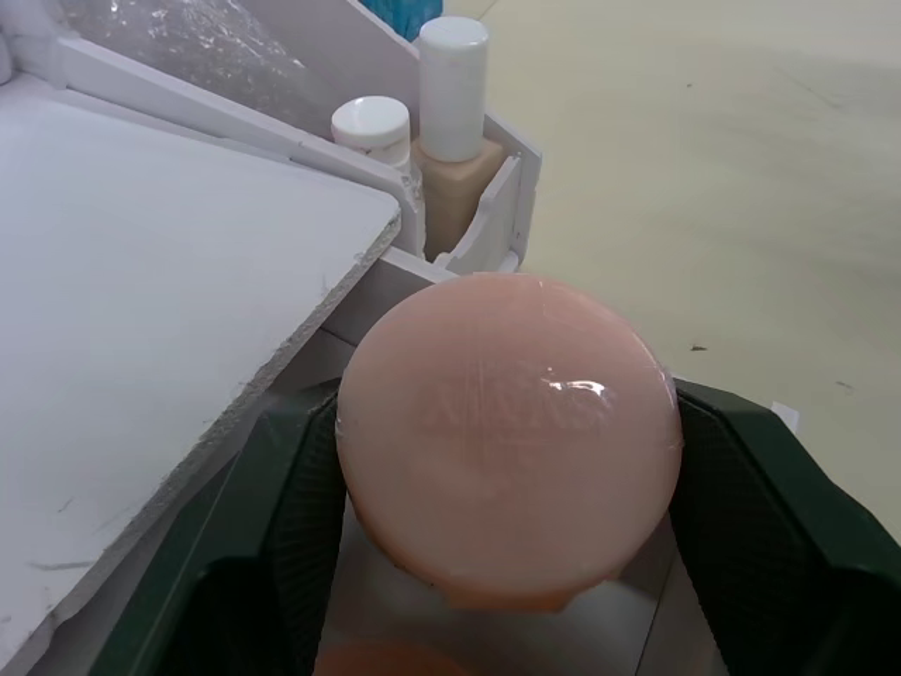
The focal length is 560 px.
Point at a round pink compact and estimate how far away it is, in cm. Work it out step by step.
Location: (511, 433)
Opposite edges: (367, 337), (645, 540)
Apparent size = √((645 - 367)² + (540 - 337)²) = 344 px
Actual size ≈ 5.4 cm
Depth = focal length · actual size / apparent size = 560 · 5.4 / 344 = 8.8 cm
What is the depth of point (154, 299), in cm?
10.7
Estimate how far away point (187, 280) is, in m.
0.110
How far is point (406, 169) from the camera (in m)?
0.178
